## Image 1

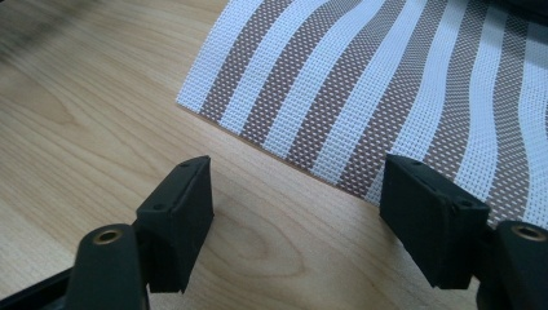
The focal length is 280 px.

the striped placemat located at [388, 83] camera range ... 13cm
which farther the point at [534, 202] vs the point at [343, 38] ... the point at [343, 38]
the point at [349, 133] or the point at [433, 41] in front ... the point at [349, 133]
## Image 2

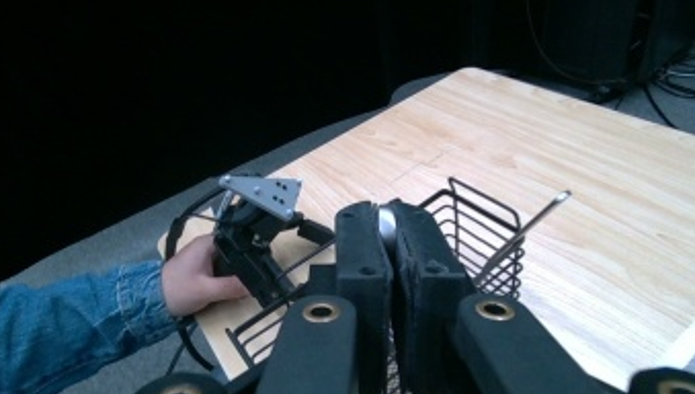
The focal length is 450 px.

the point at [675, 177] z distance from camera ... 50cm
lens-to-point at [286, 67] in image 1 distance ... 13cm
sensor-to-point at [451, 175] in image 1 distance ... 10cm
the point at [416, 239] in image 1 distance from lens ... 7cm
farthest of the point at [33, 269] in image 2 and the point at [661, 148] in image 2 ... the point at [33, 269] in image 2
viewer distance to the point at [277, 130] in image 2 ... 158cm
